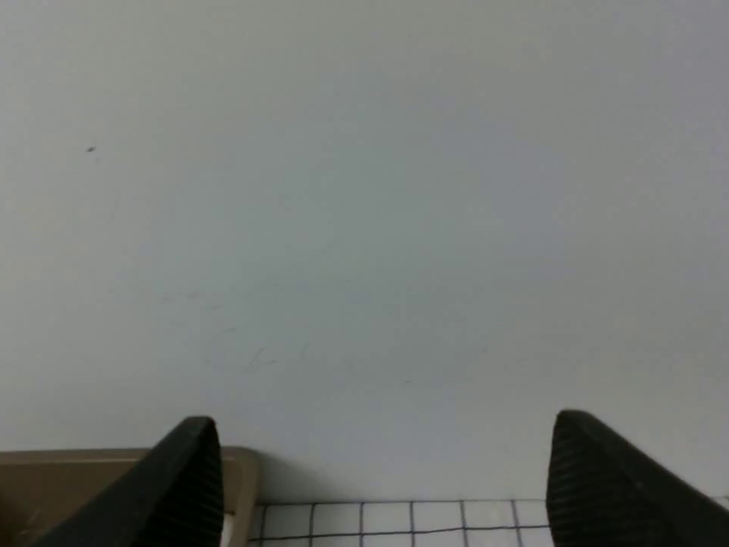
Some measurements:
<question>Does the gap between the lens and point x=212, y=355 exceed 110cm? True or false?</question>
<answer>false</answer>
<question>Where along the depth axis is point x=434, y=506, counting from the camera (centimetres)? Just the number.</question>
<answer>65.8</answer>
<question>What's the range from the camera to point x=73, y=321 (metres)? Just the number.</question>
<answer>0.529</answer>
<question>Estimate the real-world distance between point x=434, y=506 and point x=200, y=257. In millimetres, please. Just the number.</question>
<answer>344</answer>
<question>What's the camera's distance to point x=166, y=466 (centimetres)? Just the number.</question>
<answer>9.4</answer>
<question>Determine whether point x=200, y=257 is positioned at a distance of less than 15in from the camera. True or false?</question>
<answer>false</answer>
